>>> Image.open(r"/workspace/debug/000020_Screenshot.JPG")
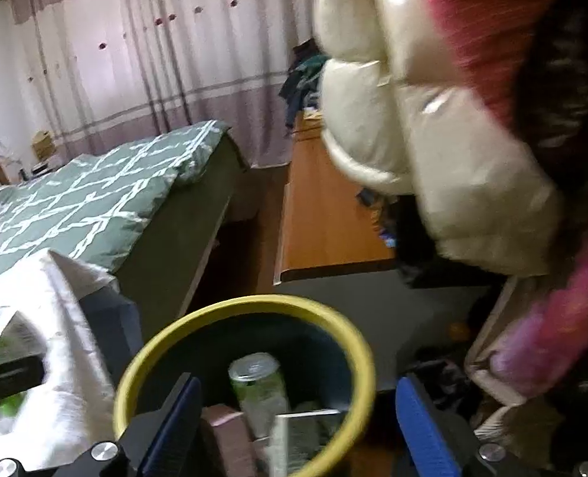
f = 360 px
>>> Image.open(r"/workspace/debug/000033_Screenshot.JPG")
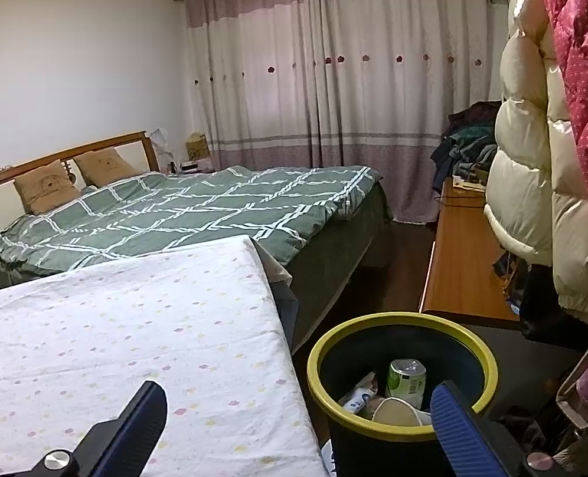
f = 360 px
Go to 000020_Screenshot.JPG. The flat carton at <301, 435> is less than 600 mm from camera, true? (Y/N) Y.
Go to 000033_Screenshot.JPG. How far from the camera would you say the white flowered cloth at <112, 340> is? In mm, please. 415 mm.
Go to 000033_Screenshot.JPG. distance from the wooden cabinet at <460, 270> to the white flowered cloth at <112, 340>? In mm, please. 844 mm.
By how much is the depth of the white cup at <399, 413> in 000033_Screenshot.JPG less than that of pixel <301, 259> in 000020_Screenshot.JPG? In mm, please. 308 mm.
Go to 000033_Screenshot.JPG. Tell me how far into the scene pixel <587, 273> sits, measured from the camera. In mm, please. 279 mm.
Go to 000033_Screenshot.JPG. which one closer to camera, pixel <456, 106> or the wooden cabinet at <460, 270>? The wooden cabinet at <460, 270>.
